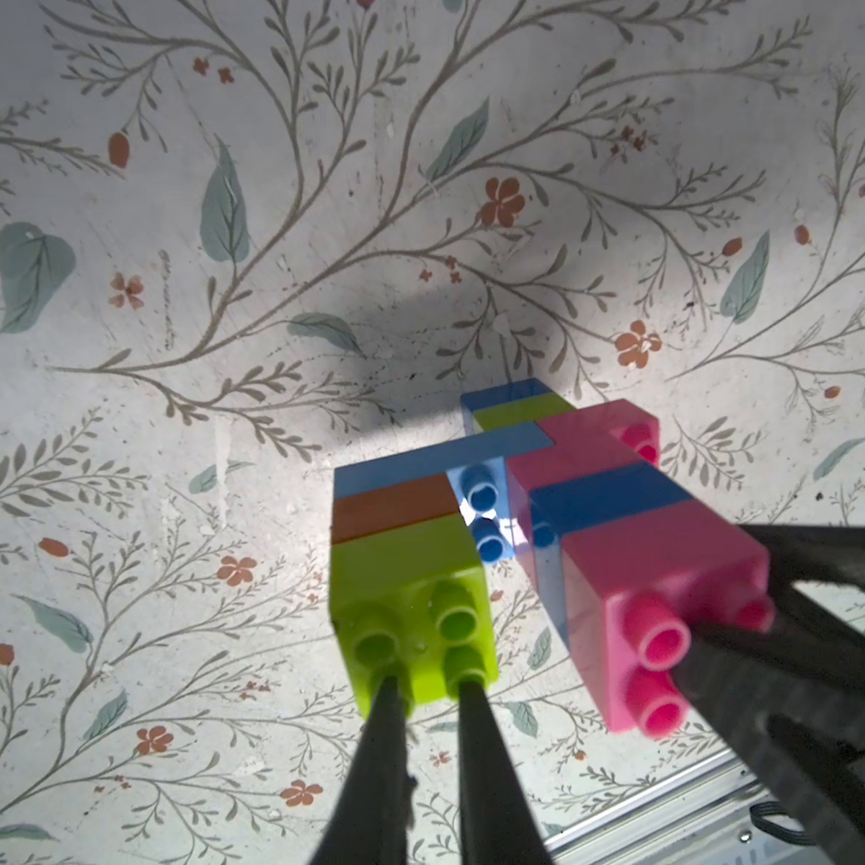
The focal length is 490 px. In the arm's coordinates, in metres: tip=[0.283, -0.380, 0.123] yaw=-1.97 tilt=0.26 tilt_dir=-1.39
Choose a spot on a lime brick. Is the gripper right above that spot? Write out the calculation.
Lime brick: pixel (407, 570)
Spot straight below the gripper: (443, 692)
Gap right in the picture ≈ -0.005 m
Gap up in the picture ≈ 0.023 m
Picture right, in the arm's axes = (cos(yaw), sin(yaw)) = (cos(-1.97), sin(-1.97)) = (-0.389, -0.921)
Picture up, in the arm's axes = (-sin(yaw), cos(yaw)) = (0.921, -0.389)
Move = gap right × picture right + gap up × picture up = -0.005 × (-0.389, -0.921) + 0.023 × (0.921, -0.389) = (0.023, -0.004) m
Goal = tip + move = (0.283, -0.380) + (0.023, -0.004) = (0.306, -0.384) m
Length of the move = √(0.023² + (-0.004)²) = 0.023 m
Lined up (within 0.02 m)? 0.023 ≥ 0.02, so no
